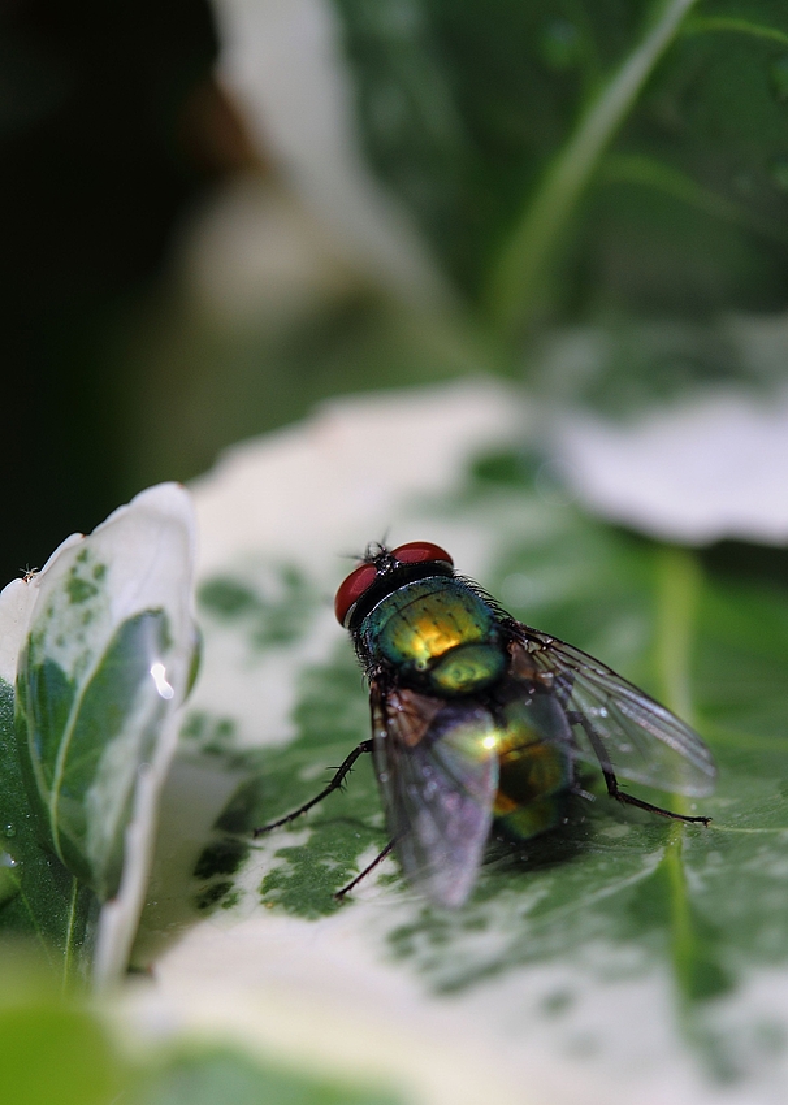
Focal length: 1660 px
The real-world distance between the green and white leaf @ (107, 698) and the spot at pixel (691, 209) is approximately 0.025 m.
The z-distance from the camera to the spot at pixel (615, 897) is 0.038 m.
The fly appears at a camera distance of 0.040 m.
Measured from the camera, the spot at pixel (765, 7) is 0.043 m away.
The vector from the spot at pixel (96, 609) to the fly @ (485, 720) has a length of 0.010 m.
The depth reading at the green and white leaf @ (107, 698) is 0.038 m.
